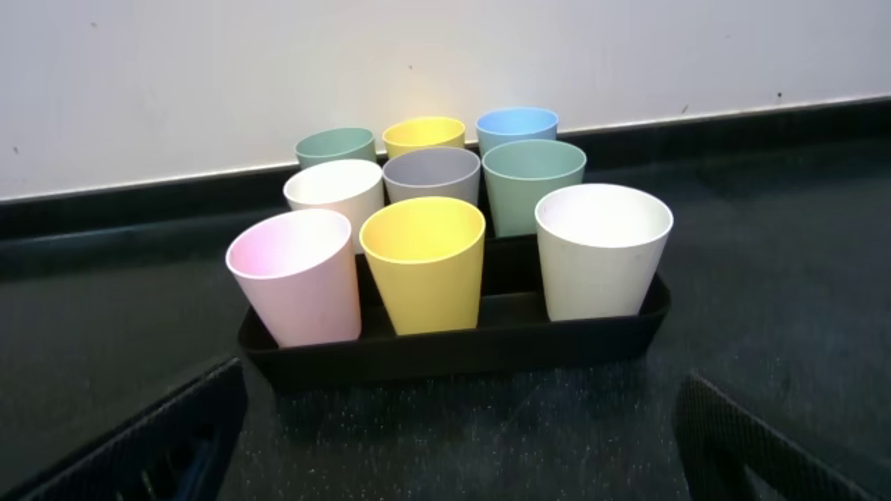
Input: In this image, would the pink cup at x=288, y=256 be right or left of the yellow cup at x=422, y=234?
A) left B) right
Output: A
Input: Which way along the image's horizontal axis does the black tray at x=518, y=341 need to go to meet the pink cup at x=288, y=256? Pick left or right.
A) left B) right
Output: A
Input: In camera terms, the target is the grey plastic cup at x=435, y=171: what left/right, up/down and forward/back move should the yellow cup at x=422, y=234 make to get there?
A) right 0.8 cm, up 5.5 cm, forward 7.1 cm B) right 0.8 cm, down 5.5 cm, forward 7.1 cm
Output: A
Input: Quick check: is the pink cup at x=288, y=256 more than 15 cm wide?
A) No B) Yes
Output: A
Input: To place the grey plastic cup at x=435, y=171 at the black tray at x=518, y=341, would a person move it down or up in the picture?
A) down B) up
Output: A
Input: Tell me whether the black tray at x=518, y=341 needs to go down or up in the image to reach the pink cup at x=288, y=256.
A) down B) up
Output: B
